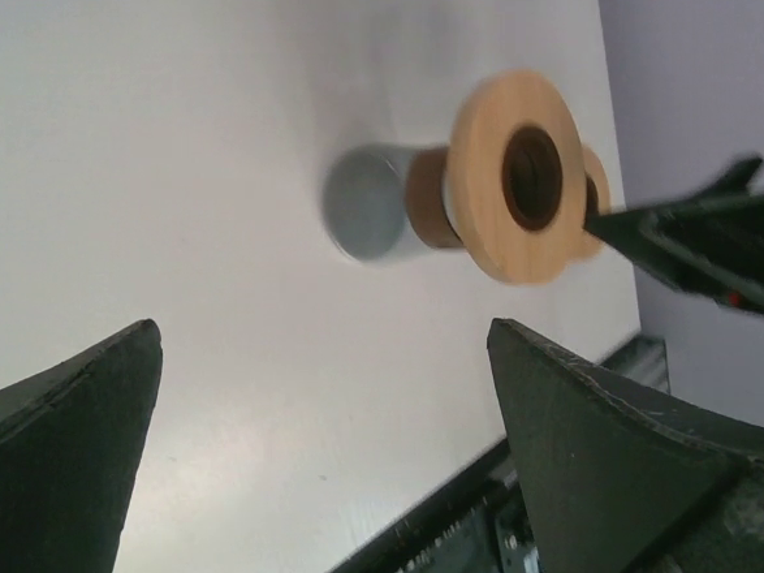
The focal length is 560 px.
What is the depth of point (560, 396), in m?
0.103
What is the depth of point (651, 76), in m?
0.680
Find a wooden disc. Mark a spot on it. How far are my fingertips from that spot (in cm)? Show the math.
Where the fingertips would meet: pixel (325, 331), depth ≈ 14.9 cm
Wooden disc: pixel (513, 158), depth ≈ 30.7 cm
Ahead = object depth - fingertip depth = 30.7 - 14.9 = 15.8 cm
Right of the fingertips ≈ 10.2 cm
Down from the fingertips ≈ -7.6 cm
Straight-line distance = √(ahead² + right² + down²) = √(15.8² + 10.2² + (-7.6)²) = 20.3 cm
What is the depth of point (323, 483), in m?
0.400
